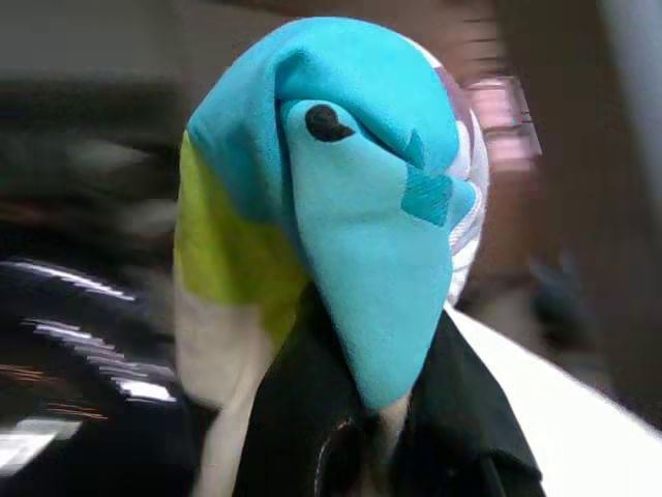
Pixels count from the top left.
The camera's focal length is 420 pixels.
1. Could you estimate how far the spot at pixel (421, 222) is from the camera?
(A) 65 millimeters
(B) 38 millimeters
A
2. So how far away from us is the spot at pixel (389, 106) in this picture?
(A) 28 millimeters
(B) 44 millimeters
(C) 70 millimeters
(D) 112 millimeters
C
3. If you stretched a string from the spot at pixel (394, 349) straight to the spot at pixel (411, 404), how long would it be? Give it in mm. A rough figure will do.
8 millimeters.
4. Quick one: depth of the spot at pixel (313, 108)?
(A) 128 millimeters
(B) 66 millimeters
B
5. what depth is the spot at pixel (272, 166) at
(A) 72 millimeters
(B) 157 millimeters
A
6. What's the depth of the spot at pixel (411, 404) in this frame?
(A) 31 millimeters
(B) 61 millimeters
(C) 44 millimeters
B
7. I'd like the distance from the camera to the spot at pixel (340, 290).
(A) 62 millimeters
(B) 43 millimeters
A
